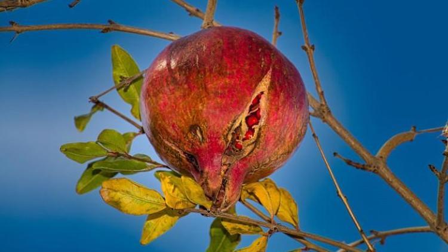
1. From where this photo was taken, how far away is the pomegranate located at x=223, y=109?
35.0 cm.
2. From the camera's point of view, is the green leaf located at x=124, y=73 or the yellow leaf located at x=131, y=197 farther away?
The green leaf.
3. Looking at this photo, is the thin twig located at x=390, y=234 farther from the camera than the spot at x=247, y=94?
Yes.
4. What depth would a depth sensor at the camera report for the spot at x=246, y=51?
36.2 cm.
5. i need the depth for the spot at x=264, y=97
35.5 cm.
